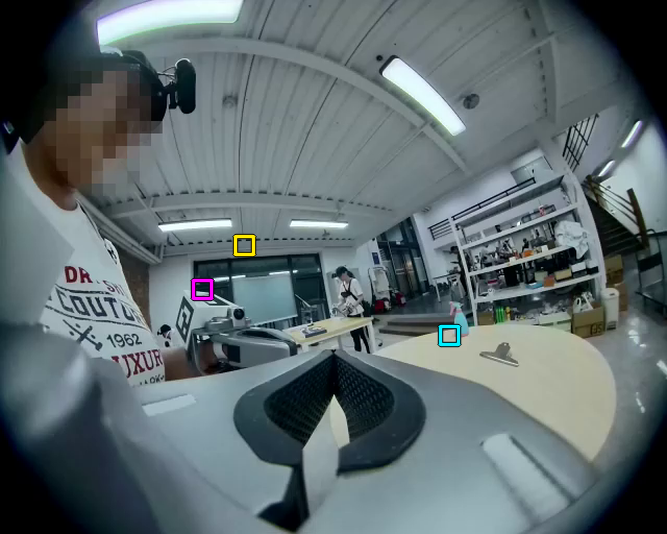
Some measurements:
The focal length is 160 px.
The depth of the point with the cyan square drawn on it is 0.7 m.
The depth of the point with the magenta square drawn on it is 2.9 m.
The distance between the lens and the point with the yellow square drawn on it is 3.3 m.
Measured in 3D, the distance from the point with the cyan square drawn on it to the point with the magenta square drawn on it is 4.2 m.
